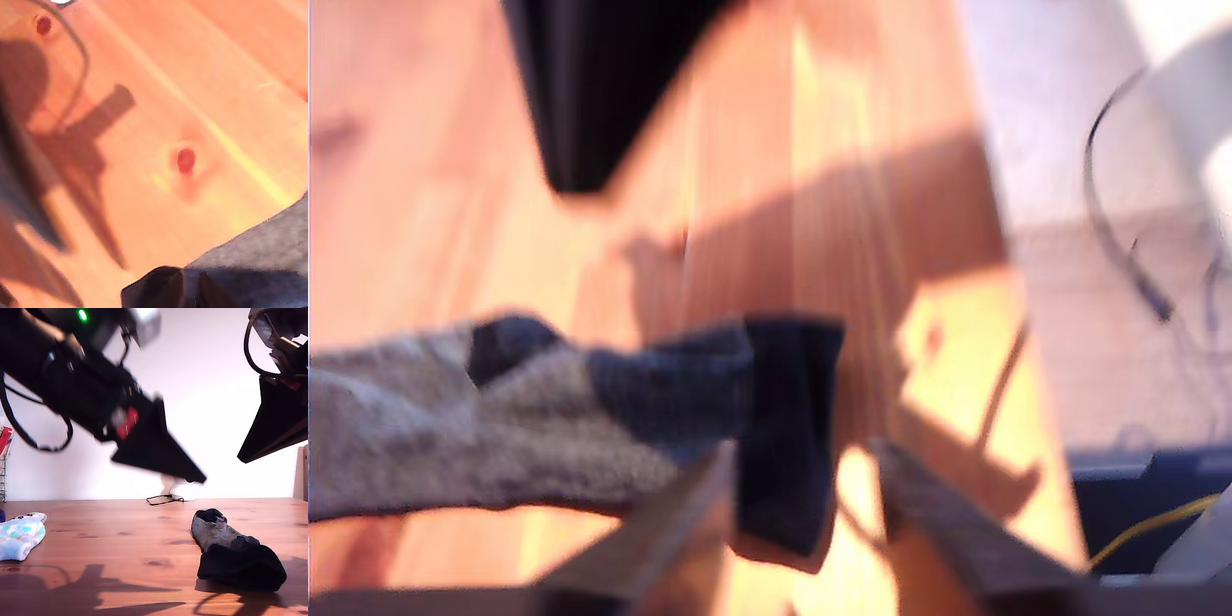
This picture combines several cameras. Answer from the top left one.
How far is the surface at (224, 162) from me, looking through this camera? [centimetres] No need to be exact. 28 centimetres
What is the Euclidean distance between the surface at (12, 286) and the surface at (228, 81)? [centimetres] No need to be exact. 18 centimetres
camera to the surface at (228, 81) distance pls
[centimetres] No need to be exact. 30 centimetres
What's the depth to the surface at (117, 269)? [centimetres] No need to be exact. 27 centimetres
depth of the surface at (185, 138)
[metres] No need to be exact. 0.29 metres
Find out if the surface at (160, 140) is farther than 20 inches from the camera No
